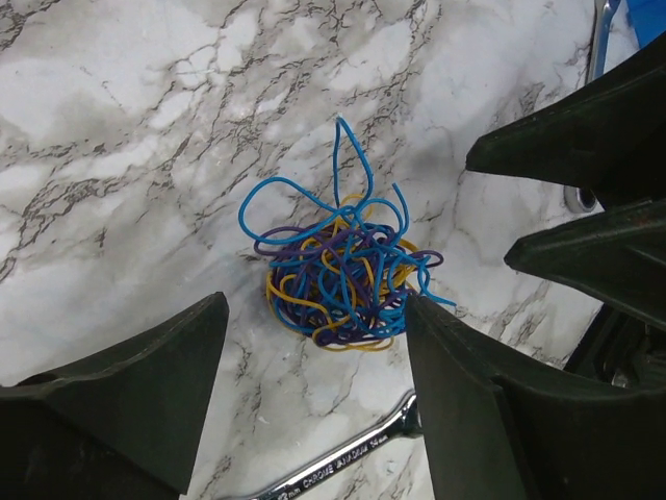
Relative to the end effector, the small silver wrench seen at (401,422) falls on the right.
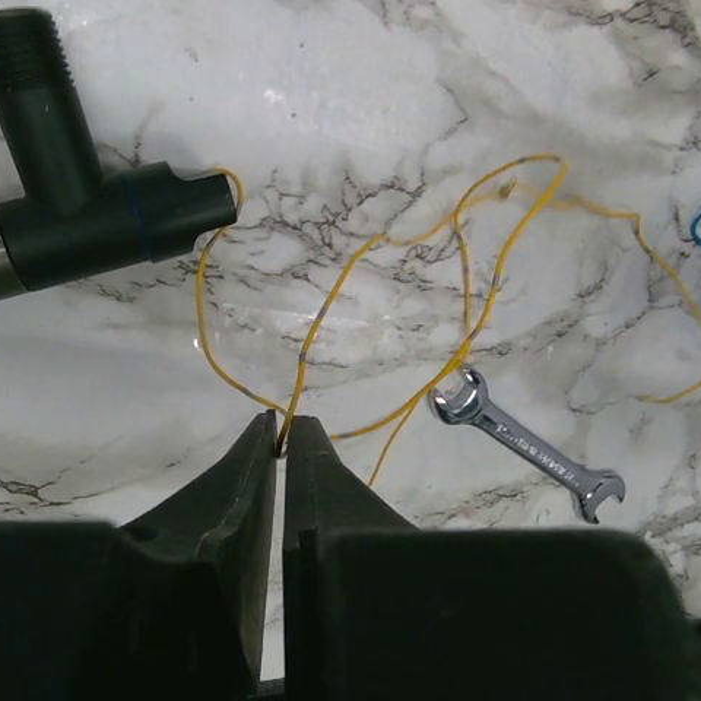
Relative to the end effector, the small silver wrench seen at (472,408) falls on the right.
